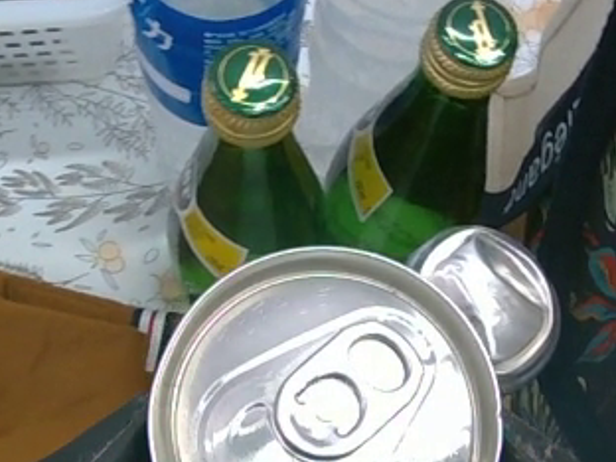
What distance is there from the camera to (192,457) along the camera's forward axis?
0.113 metres

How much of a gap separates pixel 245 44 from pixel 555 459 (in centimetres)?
15.5

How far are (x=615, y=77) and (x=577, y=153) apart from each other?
2.8 cm

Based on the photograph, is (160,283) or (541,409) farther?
(160,283)

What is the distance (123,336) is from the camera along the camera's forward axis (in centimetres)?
33.5

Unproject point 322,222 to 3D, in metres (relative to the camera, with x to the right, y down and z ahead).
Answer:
(0.006, -0.003, 0.313)

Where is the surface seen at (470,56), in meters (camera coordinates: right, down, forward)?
(0.048, -0.050, 0.232)

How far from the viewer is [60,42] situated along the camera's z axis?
1.195 ft

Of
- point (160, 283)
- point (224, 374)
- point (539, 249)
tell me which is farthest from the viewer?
point (160, 283)

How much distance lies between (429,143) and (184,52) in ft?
0.291

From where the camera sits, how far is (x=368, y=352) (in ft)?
0.393

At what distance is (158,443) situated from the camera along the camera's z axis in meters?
0.114

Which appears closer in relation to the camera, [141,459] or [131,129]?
[141,459]

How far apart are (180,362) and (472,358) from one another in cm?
4.6

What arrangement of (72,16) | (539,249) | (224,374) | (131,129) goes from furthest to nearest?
1. (131,129)
2. (72,16)
3. (539,249)
4. (224,374)

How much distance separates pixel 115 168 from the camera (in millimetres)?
411

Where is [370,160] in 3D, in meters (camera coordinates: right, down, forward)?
(0.023, -0.025, 0.292)

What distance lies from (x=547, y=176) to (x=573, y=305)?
0.072 m

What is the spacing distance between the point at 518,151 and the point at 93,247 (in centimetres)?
23.0

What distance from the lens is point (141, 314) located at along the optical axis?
35.3cm

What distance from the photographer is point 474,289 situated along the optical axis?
0.795ft

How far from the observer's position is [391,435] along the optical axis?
0.115 metres

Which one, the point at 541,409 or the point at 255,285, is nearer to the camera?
the point at 255,285
